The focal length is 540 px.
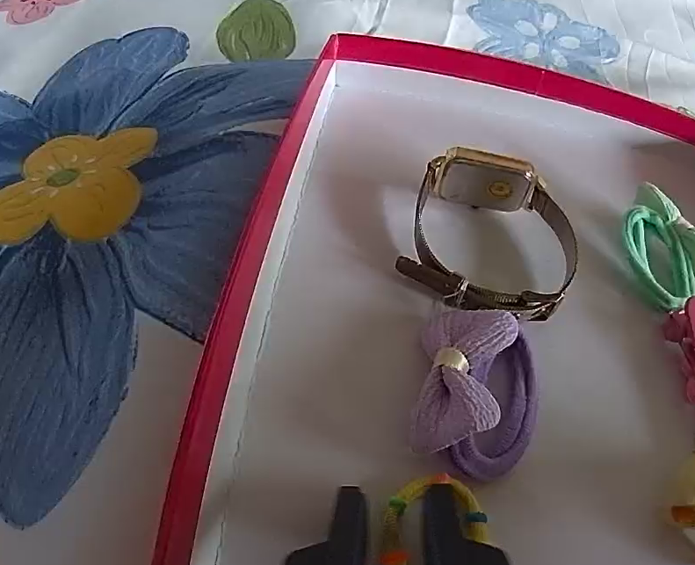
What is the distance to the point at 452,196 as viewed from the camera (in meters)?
0.20

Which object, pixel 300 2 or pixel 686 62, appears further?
pixel 686 62

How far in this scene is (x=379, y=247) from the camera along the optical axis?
0.18 metres

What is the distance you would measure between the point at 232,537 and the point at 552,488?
0.09 meters

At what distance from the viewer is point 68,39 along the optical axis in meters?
0.29

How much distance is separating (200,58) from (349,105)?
114 mm

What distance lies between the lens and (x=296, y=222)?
0.18 m

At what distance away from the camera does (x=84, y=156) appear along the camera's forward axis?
21.8cm

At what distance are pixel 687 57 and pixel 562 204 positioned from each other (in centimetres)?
29.7

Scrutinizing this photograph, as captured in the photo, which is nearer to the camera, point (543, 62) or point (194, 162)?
point (194, 162)

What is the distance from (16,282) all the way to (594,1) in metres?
0.44

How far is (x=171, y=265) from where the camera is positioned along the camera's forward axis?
0.17 m

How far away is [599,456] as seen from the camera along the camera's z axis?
0.14 metres

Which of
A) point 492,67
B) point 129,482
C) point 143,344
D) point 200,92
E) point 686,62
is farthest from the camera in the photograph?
point 686,62

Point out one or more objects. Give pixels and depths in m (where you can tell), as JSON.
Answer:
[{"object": "purple bow tie", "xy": [471, 392]}, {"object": "red box", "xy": [242, 325], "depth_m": 0.138}, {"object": "multicolour hair tie", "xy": [394, 560]}]

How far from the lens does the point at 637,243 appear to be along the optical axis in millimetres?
182

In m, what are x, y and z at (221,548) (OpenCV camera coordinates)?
(-0.032, 0.063, 0.117)

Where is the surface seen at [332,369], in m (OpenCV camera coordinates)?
(-0.004, 0.024, 0.150)
